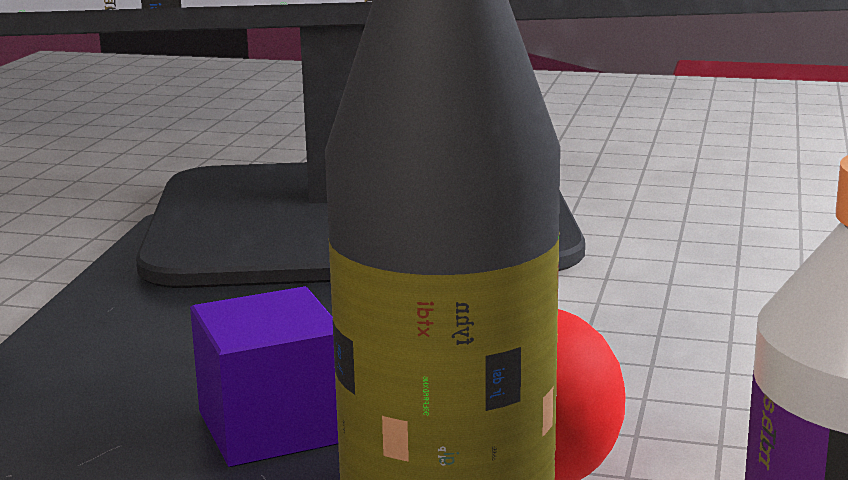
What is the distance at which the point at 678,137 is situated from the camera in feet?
2.760

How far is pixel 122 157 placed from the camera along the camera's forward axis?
822mm

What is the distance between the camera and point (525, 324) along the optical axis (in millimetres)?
321

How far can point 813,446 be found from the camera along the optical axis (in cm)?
30.8

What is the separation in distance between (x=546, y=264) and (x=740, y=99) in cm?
64.9

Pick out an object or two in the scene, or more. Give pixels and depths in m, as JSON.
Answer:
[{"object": "block", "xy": [266, 374], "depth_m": 0.444}]

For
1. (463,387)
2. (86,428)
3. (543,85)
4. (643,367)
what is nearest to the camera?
(463,387)

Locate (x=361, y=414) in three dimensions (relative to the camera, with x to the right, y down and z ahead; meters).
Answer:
(-0.016, 0.045, 0.333)

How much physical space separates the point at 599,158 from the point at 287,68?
0.349 metres

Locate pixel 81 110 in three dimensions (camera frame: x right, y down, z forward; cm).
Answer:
(-24.9, -9.4, 93.8)

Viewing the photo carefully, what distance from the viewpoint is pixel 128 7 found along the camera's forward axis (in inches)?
25.17

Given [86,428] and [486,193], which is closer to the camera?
[486,193]

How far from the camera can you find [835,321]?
30.2 cm

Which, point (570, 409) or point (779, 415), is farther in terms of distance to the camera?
point (570, 409)

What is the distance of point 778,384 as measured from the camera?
0.314 metres

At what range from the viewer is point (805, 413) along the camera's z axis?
1.008ft

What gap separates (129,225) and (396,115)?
425 mm

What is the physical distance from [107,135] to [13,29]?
23.5cm
